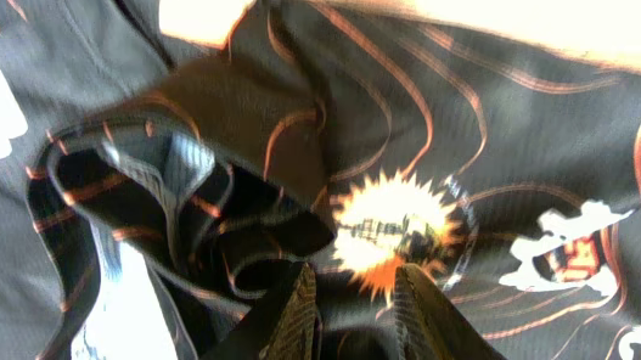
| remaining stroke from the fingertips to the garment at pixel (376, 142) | 3.9 centimetres |
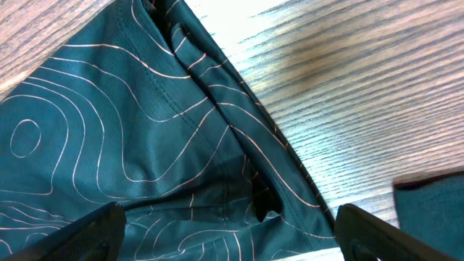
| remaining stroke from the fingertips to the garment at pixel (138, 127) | 5.8 centimetres |
